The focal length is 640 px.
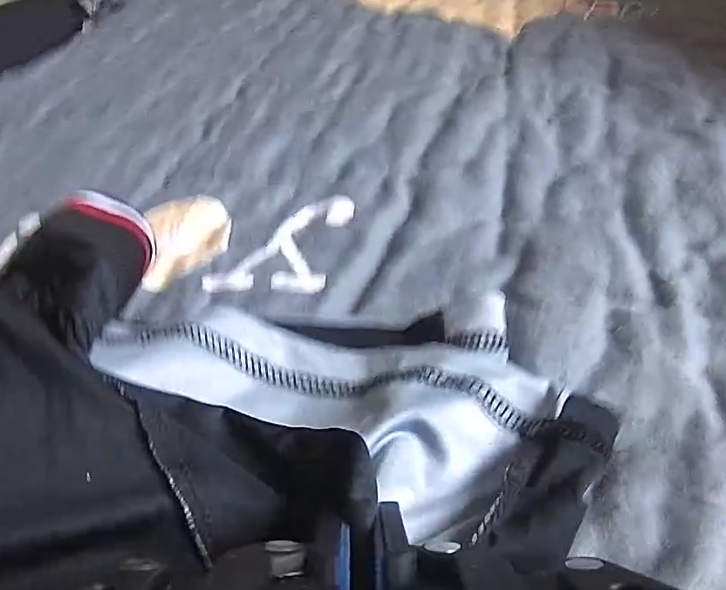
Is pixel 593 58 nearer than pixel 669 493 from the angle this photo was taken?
No

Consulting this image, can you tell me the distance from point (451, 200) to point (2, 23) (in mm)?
549

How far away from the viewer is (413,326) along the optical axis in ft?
0.753

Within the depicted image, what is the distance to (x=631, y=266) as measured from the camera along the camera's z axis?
244mm

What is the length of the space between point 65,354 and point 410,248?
15.3 centimetres

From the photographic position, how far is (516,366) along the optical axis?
213 mm

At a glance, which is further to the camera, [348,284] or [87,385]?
[348,284]

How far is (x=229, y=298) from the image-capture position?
26.2cm

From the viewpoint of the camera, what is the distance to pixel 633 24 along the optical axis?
18.10 inches

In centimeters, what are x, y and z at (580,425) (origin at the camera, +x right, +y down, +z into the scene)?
(5.7, 3.3, 16.2)

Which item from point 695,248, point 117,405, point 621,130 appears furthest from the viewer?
point 621,130

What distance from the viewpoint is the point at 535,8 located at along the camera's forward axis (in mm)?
503

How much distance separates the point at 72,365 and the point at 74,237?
7.9 centimetres

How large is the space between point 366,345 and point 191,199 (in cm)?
15.3

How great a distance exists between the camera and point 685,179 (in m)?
0.284

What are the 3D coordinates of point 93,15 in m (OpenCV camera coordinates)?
(-0.304, -0.327, 0.651)

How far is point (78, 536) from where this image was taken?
0.133 metres

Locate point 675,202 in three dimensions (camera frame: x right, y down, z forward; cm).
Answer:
(14.2, -4.5, 27.1)

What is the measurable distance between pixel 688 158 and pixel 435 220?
5.49 inches

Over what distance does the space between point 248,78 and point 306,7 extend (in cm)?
16.6

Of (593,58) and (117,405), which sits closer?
(117,405)

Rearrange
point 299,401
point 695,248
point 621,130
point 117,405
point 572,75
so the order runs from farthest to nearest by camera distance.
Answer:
1. point 572,75
2. point 621,130
3. point 695,248
4. point 299,401
5. point 117,405

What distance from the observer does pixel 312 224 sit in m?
0.294
